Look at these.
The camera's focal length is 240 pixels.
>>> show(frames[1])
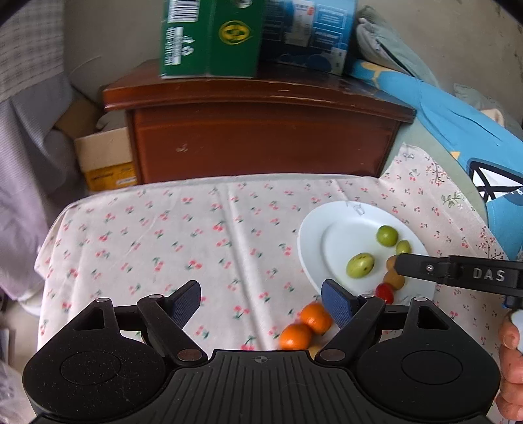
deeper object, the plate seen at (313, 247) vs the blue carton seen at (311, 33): blue carton
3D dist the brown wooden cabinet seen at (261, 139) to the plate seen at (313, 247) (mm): 168
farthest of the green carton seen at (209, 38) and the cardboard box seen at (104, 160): cardboard box
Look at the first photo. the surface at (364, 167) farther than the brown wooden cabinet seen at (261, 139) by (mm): 98
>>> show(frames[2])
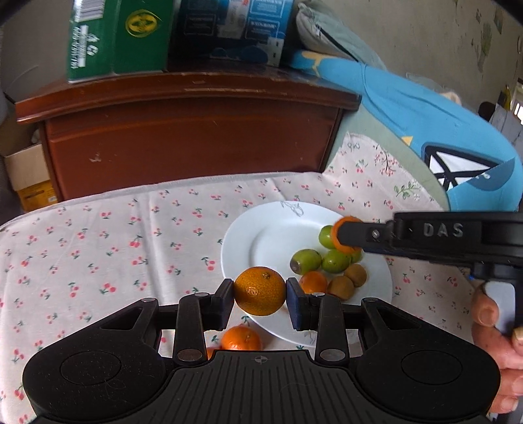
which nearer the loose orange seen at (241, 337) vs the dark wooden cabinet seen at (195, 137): loose orange
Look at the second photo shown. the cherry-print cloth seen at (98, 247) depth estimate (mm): 232
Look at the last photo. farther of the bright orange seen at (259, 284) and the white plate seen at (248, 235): white plate
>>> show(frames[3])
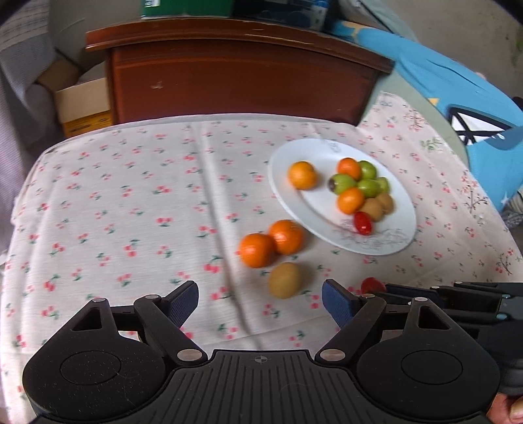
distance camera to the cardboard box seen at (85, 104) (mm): 325
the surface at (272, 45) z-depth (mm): 272
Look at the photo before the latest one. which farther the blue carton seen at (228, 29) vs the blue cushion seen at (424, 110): blue carton
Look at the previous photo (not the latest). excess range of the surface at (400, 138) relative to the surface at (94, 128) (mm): 84
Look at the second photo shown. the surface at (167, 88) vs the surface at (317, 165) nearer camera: surface at (167, 88)
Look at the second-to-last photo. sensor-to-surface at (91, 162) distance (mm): 240
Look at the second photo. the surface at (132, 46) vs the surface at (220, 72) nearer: surface at (132, 46)
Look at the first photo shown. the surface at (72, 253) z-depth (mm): 240
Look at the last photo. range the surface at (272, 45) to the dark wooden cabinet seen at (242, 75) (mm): 64
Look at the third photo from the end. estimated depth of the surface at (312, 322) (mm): 210
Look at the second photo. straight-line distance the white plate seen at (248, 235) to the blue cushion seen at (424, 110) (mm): 297
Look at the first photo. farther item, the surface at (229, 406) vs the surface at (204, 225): surface at (204, 225)
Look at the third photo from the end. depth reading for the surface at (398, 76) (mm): 367
